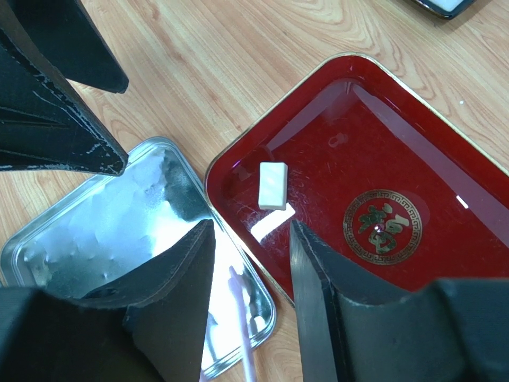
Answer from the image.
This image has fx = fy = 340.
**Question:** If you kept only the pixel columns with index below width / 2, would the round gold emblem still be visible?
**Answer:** no

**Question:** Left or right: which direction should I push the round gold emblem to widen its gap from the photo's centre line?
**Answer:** right

